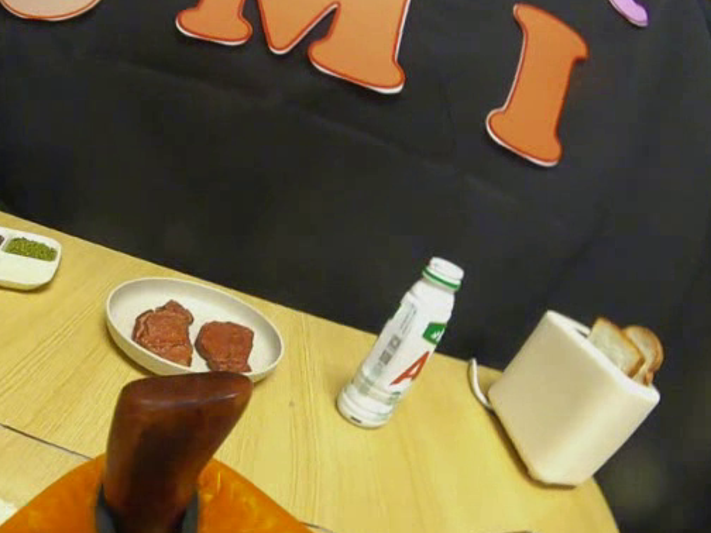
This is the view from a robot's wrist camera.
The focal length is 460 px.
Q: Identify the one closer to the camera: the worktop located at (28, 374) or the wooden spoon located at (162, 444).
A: The wooden spoon
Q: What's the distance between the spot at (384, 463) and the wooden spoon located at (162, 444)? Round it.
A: Approximately 0.37 metres
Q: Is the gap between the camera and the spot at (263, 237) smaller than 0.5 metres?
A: Nope
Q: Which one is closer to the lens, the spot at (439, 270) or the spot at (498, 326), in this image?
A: The spot at (439, 270)
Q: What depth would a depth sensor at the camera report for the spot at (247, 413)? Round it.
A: Approximately 0.40 metres
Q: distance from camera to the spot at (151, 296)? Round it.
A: Approximately 0.51 metres
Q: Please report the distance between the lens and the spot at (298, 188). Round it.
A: Approximately 0.70 metres
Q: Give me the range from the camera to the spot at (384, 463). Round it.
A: Approximately 0.41 metres
